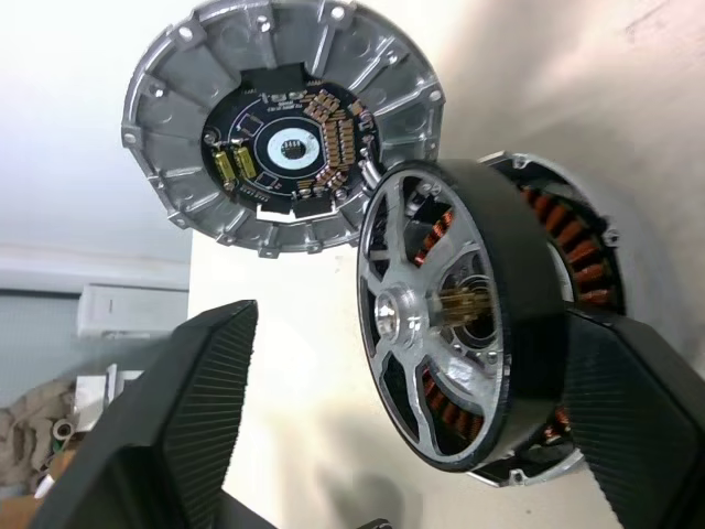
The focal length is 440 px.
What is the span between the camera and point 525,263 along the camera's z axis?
0.09 meters

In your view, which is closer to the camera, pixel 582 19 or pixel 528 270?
pixel 528 270

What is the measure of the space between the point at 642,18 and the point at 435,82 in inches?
2.52

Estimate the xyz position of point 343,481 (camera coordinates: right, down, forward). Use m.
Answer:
(-0.002, 0.119, 0.238)

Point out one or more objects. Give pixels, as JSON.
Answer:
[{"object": "spoked rotor", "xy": [452, 332]}]

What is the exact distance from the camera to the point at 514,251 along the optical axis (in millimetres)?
90

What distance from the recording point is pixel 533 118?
0.16 metres

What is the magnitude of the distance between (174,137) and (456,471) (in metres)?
0.12

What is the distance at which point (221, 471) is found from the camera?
0.08 m

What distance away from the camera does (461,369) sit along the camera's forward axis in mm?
109

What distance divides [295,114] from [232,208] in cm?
4.1

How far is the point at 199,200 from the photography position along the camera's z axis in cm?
14.5

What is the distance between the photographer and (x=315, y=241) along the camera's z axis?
16.8cm

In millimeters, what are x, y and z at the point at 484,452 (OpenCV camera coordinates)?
(30, 42, 96)

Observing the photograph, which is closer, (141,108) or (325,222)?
(141,108)

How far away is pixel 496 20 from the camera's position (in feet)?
0.58

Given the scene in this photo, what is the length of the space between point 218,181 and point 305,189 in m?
0.03
